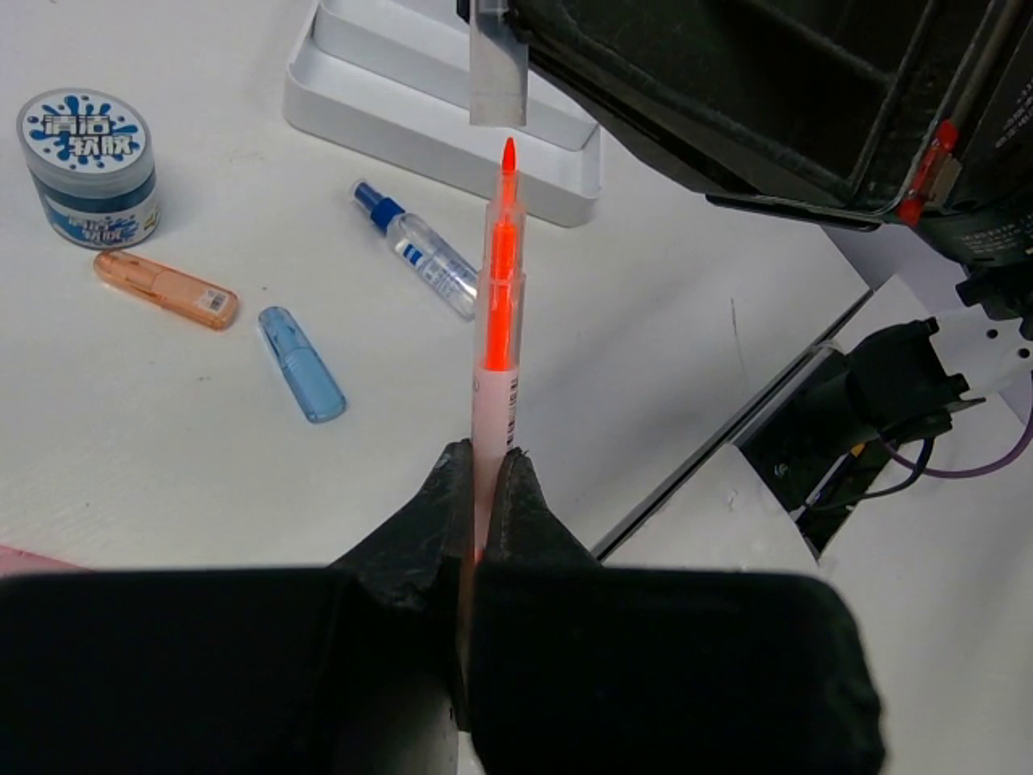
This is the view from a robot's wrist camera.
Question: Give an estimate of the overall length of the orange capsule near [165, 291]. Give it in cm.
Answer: 8.8 cm.

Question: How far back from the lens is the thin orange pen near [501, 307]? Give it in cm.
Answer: 12.4 cm.

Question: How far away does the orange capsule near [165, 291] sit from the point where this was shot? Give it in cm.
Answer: 39.2 cm.

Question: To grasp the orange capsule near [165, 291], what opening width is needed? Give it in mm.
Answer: 26 mm.

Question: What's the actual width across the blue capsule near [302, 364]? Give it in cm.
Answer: 2.5 cm.

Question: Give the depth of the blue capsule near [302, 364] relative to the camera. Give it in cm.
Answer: 40.8 cm.

